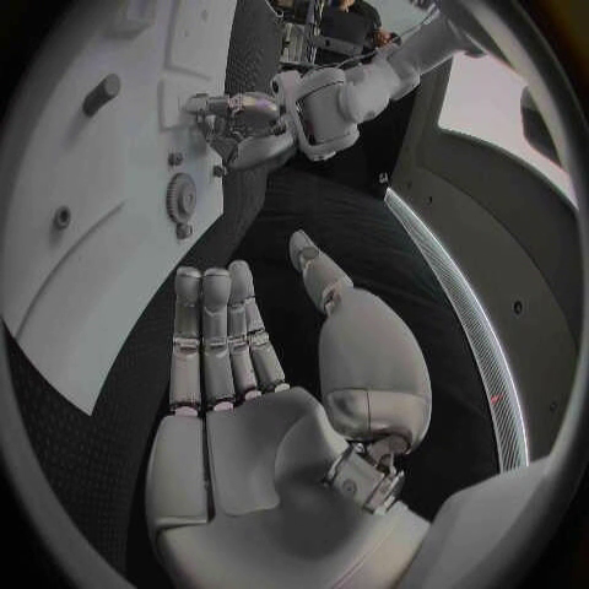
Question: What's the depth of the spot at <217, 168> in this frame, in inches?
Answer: 10.4 inches

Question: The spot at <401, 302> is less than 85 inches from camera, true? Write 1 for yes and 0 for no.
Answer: 1

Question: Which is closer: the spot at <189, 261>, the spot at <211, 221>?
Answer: the spot at <189, 261>

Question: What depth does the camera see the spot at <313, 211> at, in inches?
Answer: 58.2 inches

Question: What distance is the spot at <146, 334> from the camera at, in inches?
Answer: 7.2 inches

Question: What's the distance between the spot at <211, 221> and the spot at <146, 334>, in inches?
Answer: 8.7 inches

